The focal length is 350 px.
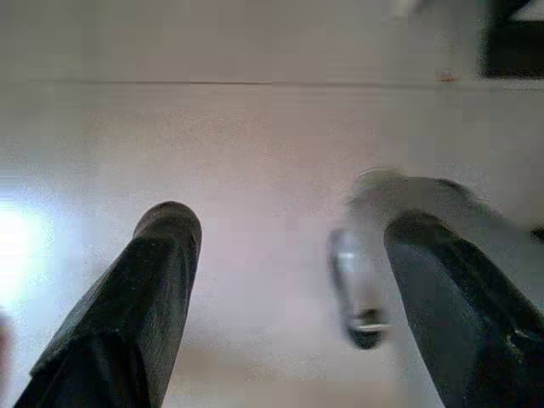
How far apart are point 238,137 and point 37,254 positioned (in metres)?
0.416

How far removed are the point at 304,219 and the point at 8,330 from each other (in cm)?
57.4

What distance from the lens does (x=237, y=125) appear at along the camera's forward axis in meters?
0.582

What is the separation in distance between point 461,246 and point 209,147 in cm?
54.2

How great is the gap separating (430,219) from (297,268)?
49.8 cm

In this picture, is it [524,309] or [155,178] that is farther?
[155,178]

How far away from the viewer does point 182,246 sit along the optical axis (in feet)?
0.257

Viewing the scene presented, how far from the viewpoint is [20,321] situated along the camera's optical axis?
2.021ft

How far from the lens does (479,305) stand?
62 millimetres

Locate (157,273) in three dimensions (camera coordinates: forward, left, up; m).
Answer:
(0.066, 0.023, -0.013)

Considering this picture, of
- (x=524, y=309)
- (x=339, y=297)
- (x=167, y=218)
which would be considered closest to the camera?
(x=524, y=309)

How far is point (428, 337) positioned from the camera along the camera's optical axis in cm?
8.1

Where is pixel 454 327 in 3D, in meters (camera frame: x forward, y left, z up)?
(0.069, -0.036, -0.025)

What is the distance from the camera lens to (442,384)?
0.251ft

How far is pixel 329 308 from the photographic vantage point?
57.5cm

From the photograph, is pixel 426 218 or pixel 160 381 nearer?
pixel 160 381

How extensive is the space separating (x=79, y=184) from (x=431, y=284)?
0.653m

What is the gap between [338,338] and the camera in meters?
0.574

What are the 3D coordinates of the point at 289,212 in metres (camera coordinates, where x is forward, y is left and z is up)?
(0.580, -0.021, -0.016)

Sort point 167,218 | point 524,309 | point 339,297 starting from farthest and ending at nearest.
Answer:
point 339,297, point 167,218, point 524,309

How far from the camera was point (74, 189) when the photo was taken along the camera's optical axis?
60.3 cm

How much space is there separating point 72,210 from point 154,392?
63.6cm

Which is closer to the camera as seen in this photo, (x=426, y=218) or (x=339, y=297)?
(x=426, y=218)
